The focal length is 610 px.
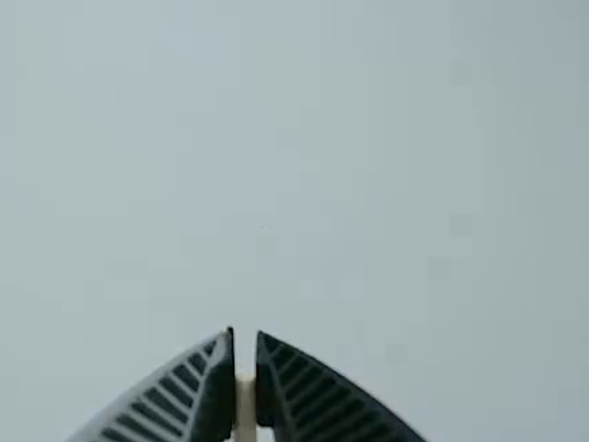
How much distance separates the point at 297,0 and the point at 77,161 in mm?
237

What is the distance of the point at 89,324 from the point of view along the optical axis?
1.408 feet

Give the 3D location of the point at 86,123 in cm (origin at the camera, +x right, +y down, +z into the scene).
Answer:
(-16.0, -7.5, 47.3)

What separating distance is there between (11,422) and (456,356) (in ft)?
1.055

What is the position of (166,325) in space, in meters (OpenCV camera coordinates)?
(-0.093, 0.076, 0.438)

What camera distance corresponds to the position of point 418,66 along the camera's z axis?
0.543m

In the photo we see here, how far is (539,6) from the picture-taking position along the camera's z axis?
1.915 ft

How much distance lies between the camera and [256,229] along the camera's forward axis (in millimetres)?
472

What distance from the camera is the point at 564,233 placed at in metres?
0.517

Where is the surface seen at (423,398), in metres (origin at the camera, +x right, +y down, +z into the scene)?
(0.098, 0.134, 0.457)

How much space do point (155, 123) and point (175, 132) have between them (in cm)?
1.7

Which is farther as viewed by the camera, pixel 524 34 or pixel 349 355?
pixel 524 34

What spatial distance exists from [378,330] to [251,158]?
169 millimetres

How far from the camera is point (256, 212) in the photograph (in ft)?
1.562

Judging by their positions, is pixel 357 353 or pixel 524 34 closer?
pixel 357 353

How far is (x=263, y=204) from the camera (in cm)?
47.9

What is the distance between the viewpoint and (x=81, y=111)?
1.561 feet

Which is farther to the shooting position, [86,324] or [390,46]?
[390,46]

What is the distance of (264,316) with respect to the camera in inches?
17.84

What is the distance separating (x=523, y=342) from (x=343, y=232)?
16.9cm

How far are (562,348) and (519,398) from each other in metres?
0.057
